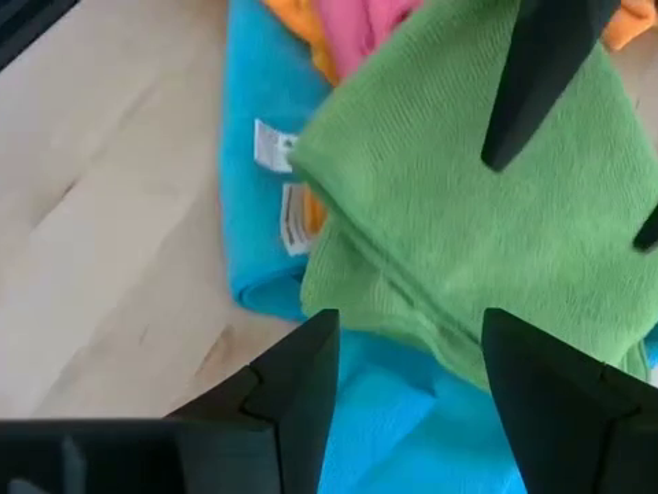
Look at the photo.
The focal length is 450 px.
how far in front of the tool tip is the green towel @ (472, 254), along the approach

7.0 centimetres

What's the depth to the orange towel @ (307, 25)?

22.6 centimetres

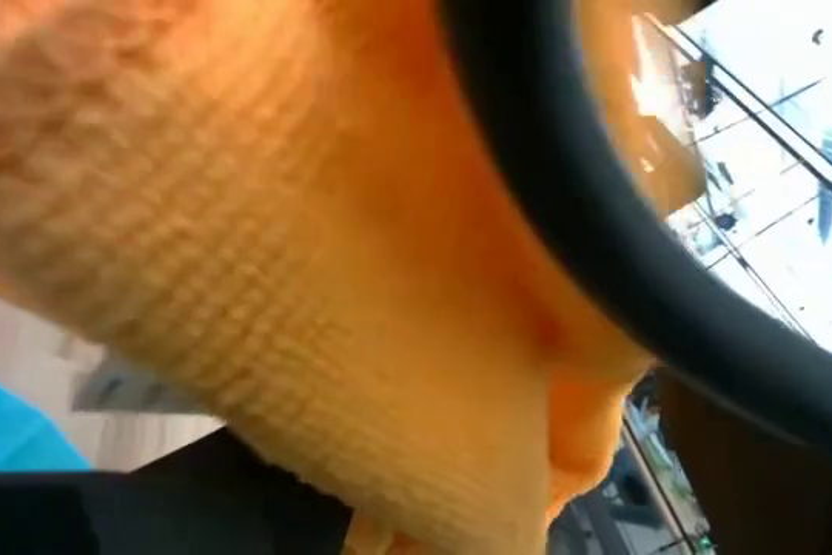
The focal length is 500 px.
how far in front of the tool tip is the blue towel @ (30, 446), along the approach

19.3 centimetres

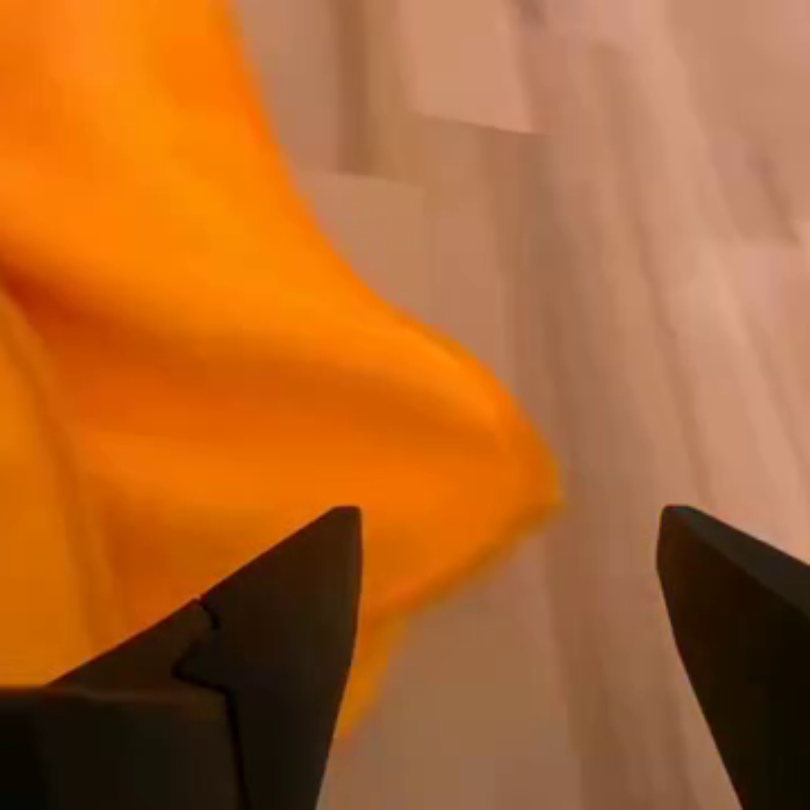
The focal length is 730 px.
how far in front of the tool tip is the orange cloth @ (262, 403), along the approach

4.1 centimetres

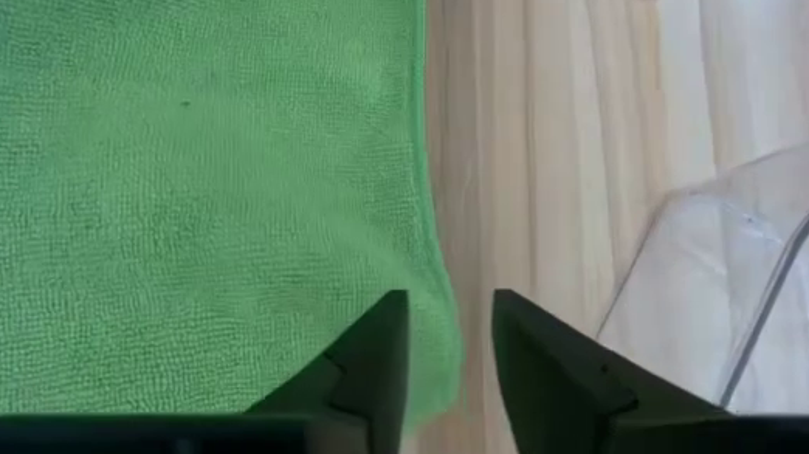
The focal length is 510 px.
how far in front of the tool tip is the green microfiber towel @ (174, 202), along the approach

6.8 centimetres

